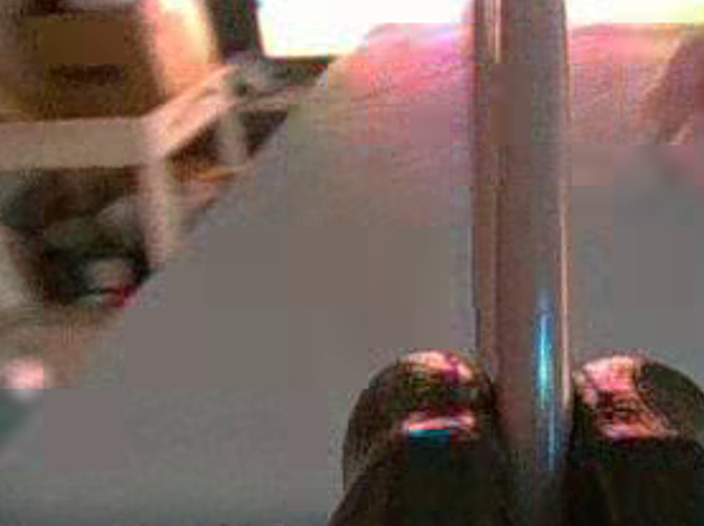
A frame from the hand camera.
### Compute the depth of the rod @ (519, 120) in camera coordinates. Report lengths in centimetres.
9 cm or so.

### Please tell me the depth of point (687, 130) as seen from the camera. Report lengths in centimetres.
Somewhere near 42 cm.

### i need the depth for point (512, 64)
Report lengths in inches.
3 in.

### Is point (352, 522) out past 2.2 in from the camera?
yes

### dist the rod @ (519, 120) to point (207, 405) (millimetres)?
About 205 mm apart.

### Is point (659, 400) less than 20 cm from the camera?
yes

